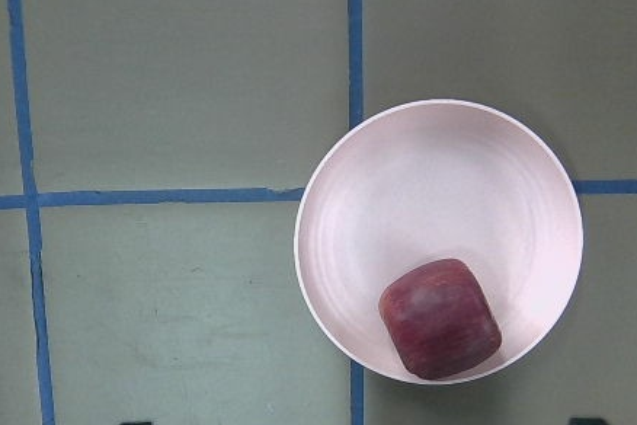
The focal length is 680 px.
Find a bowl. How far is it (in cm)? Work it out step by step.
Pixel: (438, 179)
Opposite edges: (294, 241), (582, 241)
Size in the image = 582 − 294 = 288 px
True size ≈ 19.8 cm
Depth = focal length × true size ÷ size in the image = 680 × 19.8 ÷ 288 = 46.8 cm
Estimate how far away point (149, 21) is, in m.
0.48
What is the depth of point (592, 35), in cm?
46.7
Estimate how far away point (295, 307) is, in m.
0.51
